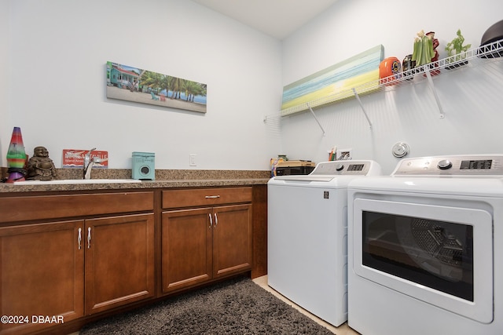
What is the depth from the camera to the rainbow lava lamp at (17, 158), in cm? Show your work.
Opposite edges: (16, 126), (16, 181)
Real size across the line of sight ≈ 36.0 cm
Apparent size = 181 − 126 = 55 px
Focal length ≈ 230 px
Depth = focal length × real size ÷ apparent size = 230 × 36.0 ÷ 55 = 150.5 cm
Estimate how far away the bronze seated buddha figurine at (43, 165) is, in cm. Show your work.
Opposite edges: (41, 146), (41, 180)
Real size across the line of sight ≈ 24.0 cm
Apparent size = 180 − 146 = 34 px
Depth = focal length × real size ÷ apparent size = 230 × 24.0 ÷ 34 = 162.4 cm
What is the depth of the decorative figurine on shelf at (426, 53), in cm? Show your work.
Opposite edges: (422, 30), (420, 71)
Real size across the line of sight ≈ 27.7 cm
Apparent size = √((422 − 420)² + (71 − 30)²) = 41 px
Depth = focal length × real size ÷ apparent size = 230 × 27.7 ÷ 41 = 155.4 cm
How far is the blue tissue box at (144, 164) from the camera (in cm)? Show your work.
Opposite edges: (142, 152), (142, 180)
Real size across the line of sight ≈ 23.6 cm
Apparent size = 180 − 152 = 28 px
Depth = focal length × real size ÷ apparent size = 230 × 23.6 ÷ 28 = 193.9 cm
